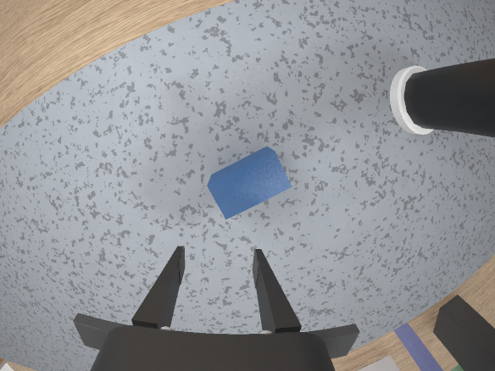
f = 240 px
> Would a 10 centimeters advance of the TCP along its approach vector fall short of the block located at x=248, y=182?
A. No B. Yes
A. No
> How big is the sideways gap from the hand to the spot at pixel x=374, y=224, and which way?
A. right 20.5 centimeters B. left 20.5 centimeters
A. right 20.5 centimeters
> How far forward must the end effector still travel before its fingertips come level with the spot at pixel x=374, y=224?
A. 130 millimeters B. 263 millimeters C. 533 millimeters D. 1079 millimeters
A. 130 millimeters
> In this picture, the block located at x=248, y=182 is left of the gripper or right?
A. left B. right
B. right
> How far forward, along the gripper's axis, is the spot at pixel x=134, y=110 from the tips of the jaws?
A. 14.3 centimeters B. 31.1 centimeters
A. 14.3 centimeters
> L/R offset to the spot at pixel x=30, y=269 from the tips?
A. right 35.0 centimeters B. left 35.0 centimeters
B. left 35.0 centimeters
